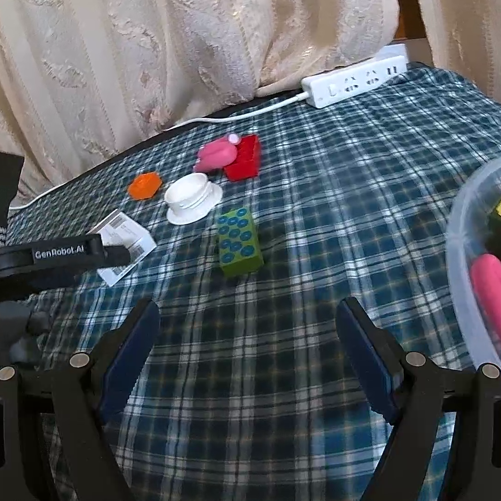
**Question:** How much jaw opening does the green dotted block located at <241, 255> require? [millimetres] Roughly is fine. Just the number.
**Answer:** 30

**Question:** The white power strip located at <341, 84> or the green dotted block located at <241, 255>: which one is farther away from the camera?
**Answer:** white power strip

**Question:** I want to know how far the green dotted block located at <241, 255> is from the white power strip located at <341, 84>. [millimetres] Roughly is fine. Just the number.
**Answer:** 311

